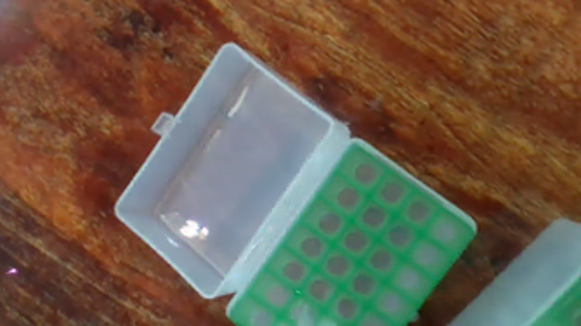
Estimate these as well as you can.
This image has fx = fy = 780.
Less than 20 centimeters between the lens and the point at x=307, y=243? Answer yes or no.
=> no
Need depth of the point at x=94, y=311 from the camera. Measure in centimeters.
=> I'd say 57.3 centimeters.
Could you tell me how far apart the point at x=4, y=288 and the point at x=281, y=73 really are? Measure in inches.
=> Roughly 10.1 inches in a straight line.
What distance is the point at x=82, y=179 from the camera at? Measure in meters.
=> Roughly 0.568 meters from the viewpoint.
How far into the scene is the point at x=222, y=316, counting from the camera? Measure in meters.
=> 0.566 meters.
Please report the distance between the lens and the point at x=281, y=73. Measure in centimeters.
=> It's 55.2 centimeters away.
